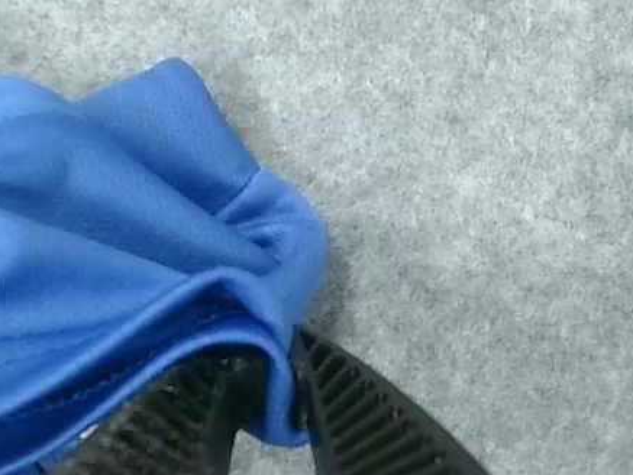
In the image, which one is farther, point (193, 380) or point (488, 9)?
point (488, 9)

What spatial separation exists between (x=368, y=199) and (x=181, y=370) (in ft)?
0.23

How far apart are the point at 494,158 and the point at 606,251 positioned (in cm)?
3.6

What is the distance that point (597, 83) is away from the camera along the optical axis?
6.70 inches

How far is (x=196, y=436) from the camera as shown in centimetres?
10.0

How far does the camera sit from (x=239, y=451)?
0.512 ft

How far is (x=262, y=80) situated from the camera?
16.6cm

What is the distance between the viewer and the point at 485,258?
0.16m

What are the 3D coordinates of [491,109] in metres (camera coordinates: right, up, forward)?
(0.044, 0.032, 0.168)

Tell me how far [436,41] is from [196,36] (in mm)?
61

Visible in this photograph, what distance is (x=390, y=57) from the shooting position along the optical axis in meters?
0.17

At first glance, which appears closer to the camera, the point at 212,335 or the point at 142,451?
the point at 142,451

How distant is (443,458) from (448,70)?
0.347 ft

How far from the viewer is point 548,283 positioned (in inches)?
6.48

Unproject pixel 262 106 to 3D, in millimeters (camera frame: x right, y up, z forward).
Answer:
(-13, 33, 165)

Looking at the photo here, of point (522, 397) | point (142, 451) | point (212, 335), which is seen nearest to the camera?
point (142, 451)

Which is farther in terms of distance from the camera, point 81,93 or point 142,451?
point 81,93

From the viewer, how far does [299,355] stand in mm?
125

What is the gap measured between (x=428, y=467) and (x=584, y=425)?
3.35 inches

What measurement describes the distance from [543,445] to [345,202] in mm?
77

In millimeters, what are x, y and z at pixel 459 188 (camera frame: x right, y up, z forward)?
(36, 12, 166)

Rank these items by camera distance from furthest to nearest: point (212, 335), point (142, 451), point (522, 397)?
point (522, 397) > point (212, 335) > point (142, 451)

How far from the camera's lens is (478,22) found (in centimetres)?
17.0
